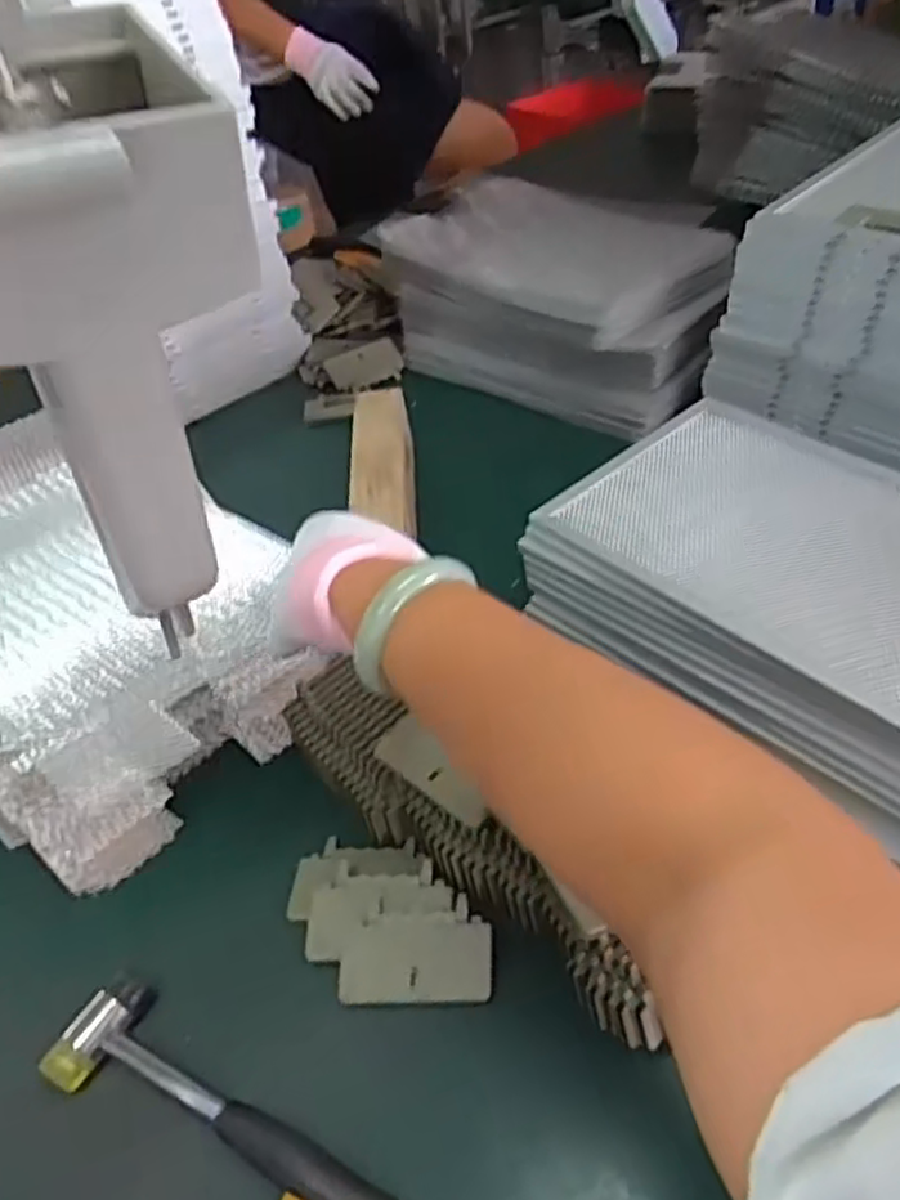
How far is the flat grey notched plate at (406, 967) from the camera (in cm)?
50.6
